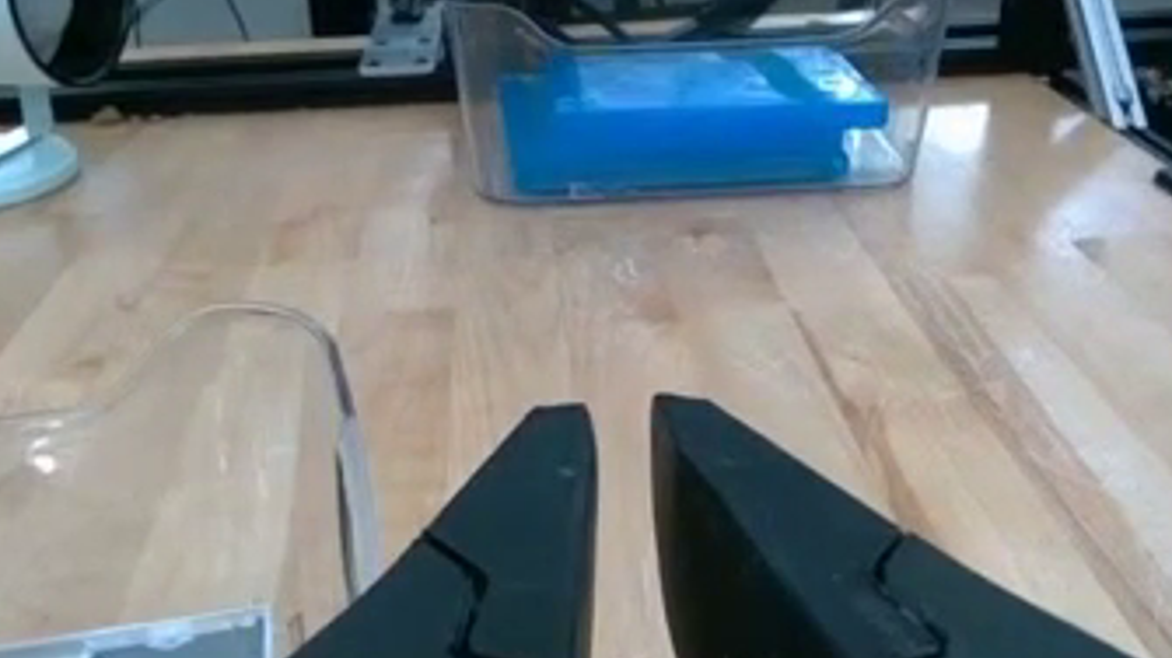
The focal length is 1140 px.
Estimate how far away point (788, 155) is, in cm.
60.5
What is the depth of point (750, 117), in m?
0.594
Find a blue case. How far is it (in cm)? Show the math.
Location: (662, 117)
Opposite edges: (506, 127), (887, 110)
Apparent size = sqrt((887 - 506)**2 + (127 - 110)**2) = 381 px
True size ~ 20.1 cm
Distance from the camera = focal length * true size / apparent size = 1140 * 20.1 / 381 = 60.1 cm
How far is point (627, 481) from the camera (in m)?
0.388
